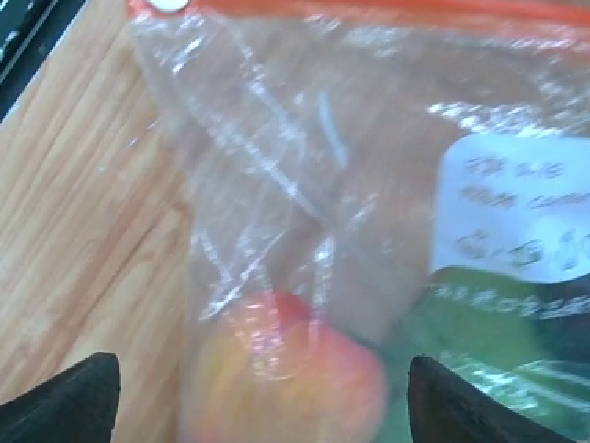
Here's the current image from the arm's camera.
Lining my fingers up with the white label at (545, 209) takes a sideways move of 9.2 cm to the right.
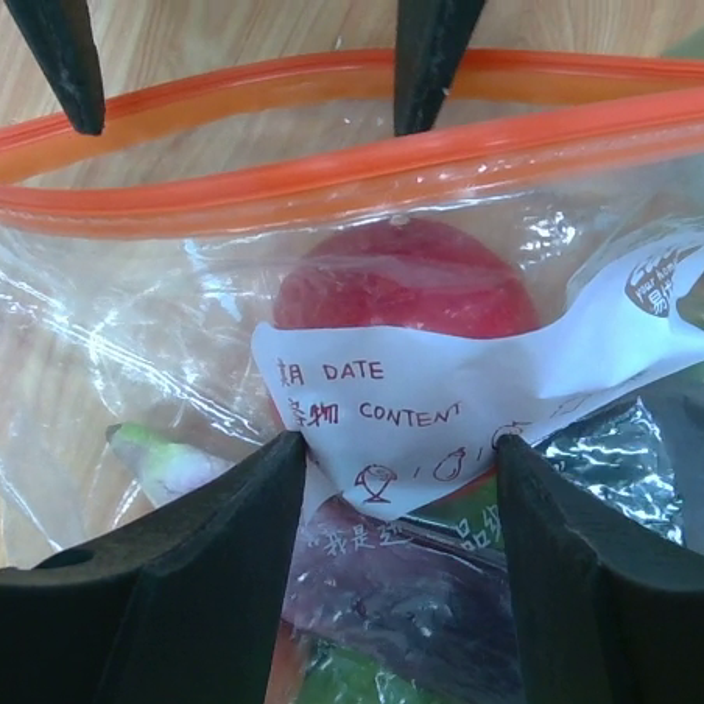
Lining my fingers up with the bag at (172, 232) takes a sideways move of 3.7 cm to the left.
